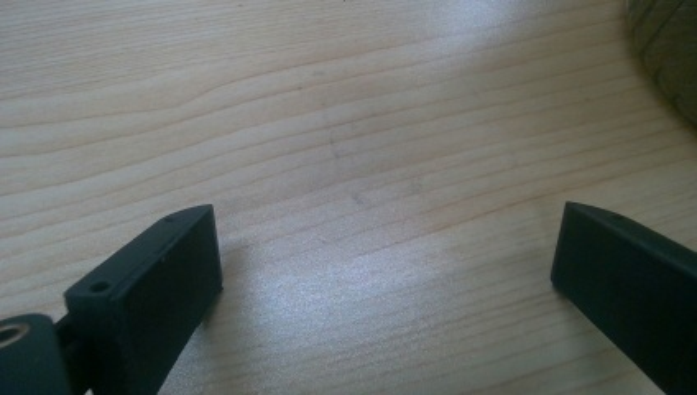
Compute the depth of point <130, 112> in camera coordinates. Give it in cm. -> 12.4 centimetres
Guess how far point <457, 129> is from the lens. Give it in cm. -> 12.1 centimetres
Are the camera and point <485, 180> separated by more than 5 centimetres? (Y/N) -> Y
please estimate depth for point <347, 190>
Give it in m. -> 0.111 metres
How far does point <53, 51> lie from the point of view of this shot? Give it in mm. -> 138 millimetres
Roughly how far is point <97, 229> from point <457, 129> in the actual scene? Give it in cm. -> 11.8 centimetres
